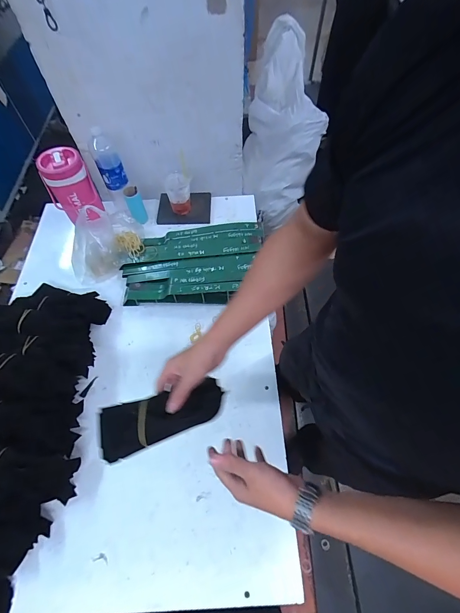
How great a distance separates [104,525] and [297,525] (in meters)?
0.518

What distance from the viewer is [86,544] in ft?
2.153

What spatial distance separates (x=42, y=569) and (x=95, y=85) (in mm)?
1323

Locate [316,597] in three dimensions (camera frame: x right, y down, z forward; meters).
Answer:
(0.312, 1.049, 1.086)

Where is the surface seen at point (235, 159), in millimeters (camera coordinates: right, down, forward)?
(24, -597, 1228)

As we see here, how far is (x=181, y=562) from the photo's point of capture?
0.645 m

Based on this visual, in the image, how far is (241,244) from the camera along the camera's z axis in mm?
952

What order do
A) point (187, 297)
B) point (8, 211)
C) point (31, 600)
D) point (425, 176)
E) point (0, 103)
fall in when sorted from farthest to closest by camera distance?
point (8, 211)
point (0, 103)
point (187, 297)
point (31, 600)
point (425, 176)

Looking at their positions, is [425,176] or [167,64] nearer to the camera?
[425,176]

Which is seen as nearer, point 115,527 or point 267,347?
point 115,527

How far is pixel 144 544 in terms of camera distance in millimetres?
659

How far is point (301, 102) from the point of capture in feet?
4.036

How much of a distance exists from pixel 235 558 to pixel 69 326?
68.5cm

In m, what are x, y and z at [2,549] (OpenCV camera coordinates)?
(-0.460, 0.492, 0.610)

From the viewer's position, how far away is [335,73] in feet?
5.234

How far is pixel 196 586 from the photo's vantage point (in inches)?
24.51

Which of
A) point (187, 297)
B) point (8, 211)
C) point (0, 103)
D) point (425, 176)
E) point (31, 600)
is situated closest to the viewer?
point (425, 176)

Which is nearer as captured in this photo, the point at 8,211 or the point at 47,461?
the point at 47,461

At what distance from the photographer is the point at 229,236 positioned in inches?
38.36

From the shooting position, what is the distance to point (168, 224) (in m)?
1.144

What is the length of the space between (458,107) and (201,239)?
85.0cm

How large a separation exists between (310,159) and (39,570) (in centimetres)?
158.6

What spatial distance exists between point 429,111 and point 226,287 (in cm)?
72.1
